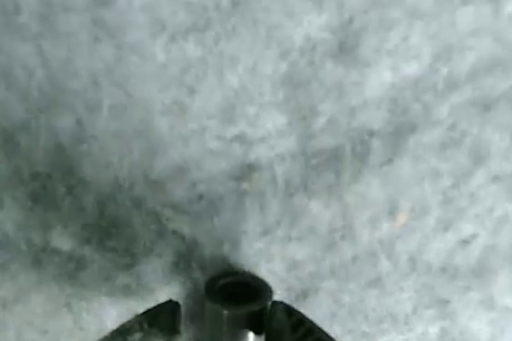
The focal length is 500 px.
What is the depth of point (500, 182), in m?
0.124
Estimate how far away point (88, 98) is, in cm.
11.4
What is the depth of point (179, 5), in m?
0.106
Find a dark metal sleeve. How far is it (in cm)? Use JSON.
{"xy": [238, 339], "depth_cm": 11.5}
